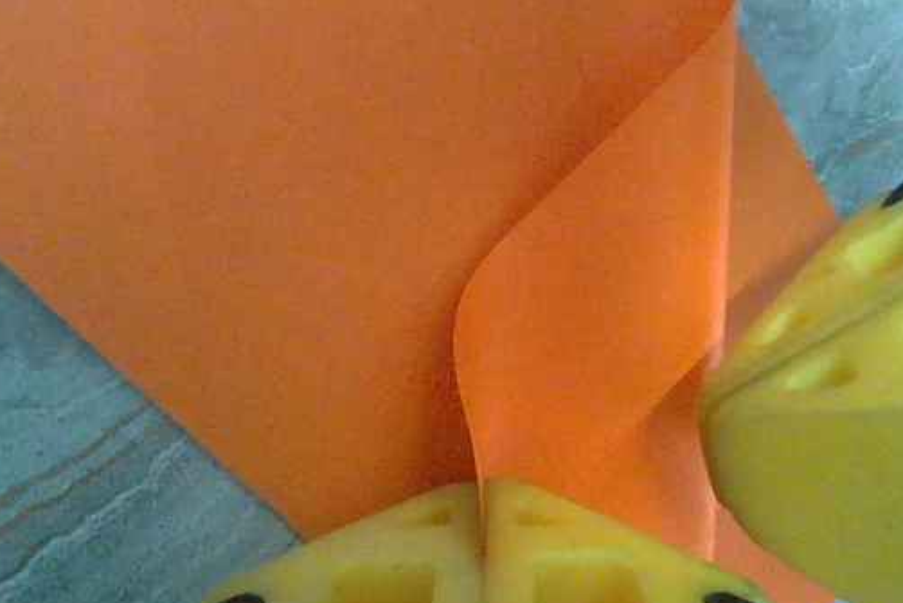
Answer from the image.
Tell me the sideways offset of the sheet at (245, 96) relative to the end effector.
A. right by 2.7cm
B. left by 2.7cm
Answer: B. left by 2.7cm
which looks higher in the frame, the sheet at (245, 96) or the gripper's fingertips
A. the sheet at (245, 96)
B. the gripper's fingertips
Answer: A. the sheet at (245, 96)
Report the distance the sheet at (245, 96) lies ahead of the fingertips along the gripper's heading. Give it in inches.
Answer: 0.5in
